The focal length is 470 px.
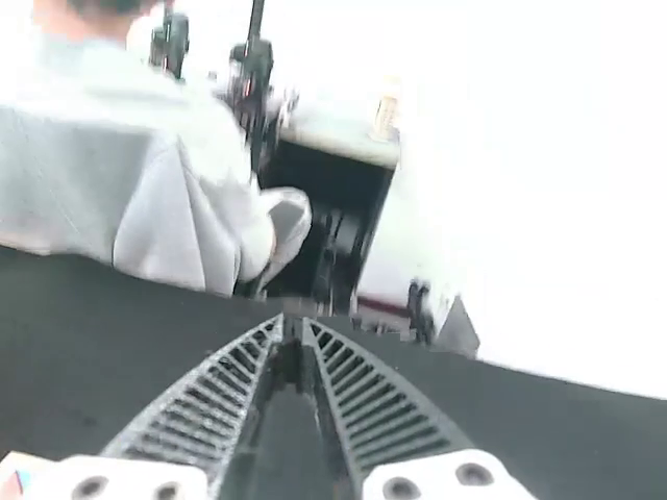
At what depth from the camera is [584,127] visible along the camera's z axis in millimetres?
1572

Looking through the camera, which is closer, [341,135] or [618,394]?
[618,394]

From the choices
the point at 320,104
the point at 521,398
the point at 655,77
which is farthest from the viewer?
the point at 320,104

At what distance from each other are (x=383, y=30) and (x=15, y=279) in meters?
1.532

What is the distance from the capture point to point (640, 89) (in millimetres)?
1481

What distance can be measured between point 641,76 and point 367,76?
2.899 feet

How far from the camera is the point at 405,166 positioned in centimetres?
183.9

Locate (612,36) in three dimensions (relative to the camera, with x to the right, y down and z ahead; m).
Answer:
(0.886, -0.633, 1.470)

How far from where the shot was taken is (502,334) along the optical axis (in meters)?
1.719

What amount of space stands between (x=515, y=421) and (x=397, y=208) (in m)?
1.483

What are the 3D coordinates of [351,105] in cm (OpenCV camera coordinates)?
(9.6, -52.0, 182.7)

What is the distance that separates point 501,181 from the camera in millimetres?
1712

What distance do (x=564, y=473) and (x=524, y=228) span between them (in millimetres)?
1423

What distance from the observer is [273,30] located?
1.805 metres

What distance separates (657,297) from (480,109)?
2.856ft

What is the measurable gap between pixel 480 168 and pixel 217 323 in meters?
1.452

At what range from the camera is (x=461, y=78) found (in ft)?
5.469

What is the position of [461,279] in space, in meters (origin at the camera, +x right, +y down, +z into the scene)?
(0.527, 0.153, 1.860)

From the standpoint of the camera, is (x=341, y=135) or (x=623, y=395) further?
(x=341, y=135)

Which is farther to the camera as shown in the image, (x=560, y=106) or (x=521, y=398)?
(x=560, y=106)

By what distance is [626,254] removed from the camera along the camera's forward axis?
161.1cm

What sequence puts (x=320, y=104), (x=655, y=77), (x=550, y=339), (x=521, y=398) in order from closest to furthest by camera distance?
(x=521, y=398)
(x=655, y=77)
(x=550, y=339)
(x=320, y=104)

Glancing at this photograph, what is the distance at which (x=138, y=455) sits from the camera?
0.079 m
